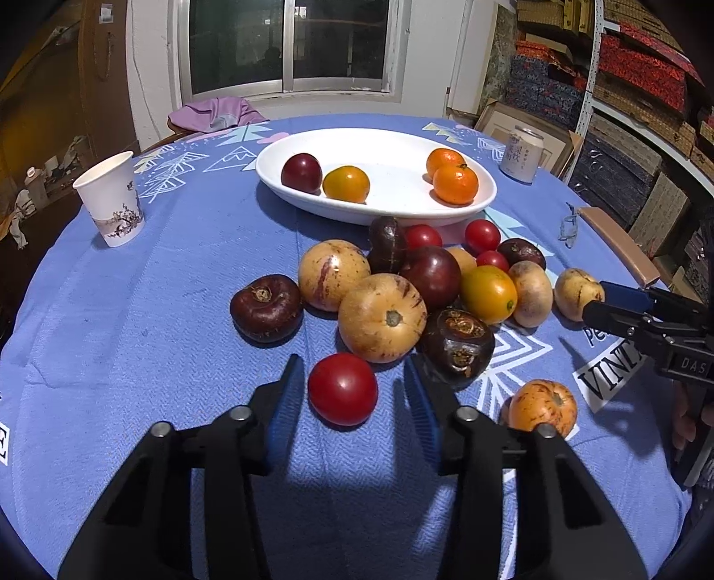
<question>Which would the camera see as farther away: point (385, 61) or the red tomato seen at (342, 388)? Answer in JSON.</question>
<answer>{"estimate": "point (385, 61)"}</answer>
<question>Quick one: depth of the striped orange fruit seen at (542, 406), in mm? No need to be exact. Answer in JSON.</question>
<answer>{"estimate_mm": 97}</answer>
<question>How far away from the viewer does point (520, 280) sit, in mm? No need to be exact. Answer in JSON.</question>
<answer>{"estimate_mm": 150}</answer>
<question>Nearer to camera: point (234, 346), or point (391, 62)? Answer in JSON.</question>
<answer>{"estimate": "point (234, 346)"}</answer>
<question>From the camera's point of view, is point (376, 435) more than 70 millimetres away? Answer in JSON.</question>
<answer>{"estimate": true}</answer>
<question>Is point (411, 102) farther from the camera than point (160, 153), or is it the other way around? Answer in JSON.</question>
<answer>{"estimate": "point (411, 102)"}</answer>
<question>How far are the red tomato seen at (342, 388) and the striped orange fruit seen at (542, 406) from each other, in mm? No need to be exact. Answer in JSON.</question>
<answer>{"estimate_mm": 93}</answer>
